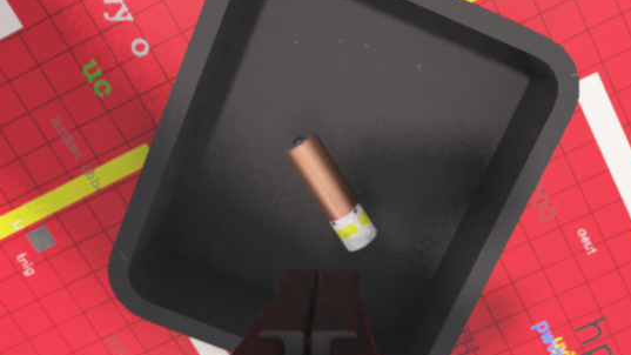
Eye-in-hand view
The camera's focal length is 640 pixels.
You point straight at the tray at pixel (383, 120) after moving 19 mm to the right and 37 mm up.
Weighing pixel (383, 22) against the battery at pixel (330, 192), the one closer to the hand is the battery at pixel (330, 192).
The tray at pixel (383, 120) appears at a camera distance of 263 mm.
